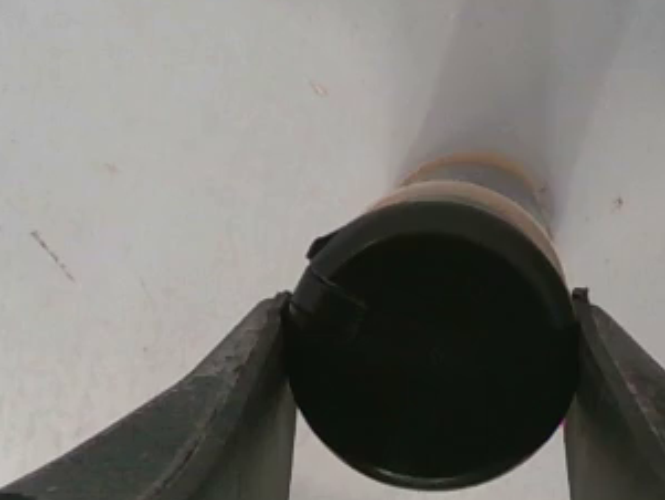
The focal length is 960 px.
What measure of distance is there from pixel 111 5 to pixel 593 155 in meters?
0.120

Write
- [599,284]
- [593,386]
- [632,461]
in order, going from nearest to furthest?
[632,461] < [593,386] < [599,284]

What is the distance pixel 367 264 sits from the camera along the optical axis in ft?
0.423

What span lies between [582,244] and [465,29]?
5.8cm

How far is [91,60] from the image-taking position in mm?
236

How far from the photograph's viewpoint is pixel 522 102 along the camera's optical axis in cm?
22.2

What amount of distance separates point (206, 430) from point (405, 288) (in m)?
0.041

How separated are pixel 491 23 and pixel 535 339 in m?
0.115

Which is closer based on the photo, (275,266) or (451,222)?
(451,222)

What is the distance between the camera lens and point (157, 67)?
9.20 inches

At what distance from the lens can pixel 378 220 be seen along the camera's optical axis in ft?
0.431

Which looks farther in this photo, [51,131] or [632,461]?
[51,131]

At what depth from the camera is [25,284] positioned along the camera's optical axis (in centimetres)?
24.9

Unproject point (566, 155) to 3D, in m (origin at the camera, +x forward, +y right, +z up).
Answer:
(0.222, 0.056, 0.022)

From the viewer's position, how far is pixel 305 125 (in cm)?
23.1

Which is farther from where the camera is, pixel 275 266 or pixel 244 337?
pixel 275 266

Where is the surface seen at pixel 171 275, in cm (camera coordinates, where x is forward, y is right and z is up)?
(24.3, -3.9, -0.6)

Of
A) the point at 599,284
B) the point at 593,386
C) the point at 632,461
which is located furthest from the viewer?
the point at 599,284

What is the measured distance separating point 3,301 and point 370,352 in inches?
5.88

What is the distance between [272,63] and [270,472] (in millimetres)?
133

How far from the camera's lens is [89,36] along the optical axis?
235 millimetres

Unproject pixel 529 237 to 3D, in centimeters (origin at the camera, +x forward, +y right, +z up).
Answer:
(13.3, 2.8, 0.2)

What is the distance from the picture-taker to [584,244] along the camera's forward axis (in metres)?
0.226
